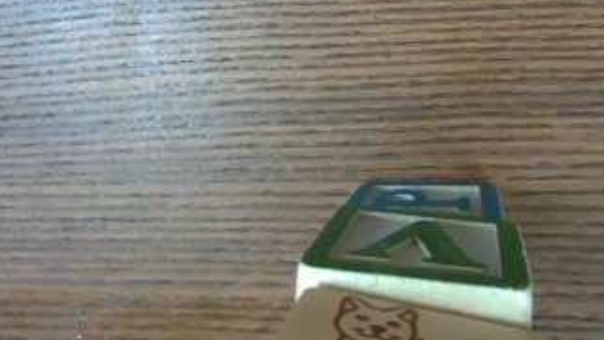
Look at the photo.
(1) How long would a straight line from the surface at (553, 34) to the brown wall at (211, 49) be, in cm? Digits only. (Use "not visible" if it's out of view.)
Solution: not visible
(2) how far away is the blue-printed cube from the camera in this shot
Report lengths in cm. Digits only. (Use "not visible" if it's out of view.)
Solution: 12.0
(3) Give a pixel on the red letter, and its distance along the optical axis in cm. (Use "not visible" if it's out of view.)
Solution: not visible
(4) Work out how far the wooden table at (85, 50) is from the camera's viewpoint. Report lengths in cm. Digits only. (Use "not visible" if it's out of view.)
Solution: 14.7
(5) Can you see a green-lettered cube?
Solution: Yes.
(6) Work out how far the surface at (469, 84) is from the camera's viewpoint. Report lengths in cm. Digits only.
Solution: 12.5
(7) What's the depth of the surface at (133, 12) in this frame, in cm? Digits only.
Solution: 14.2
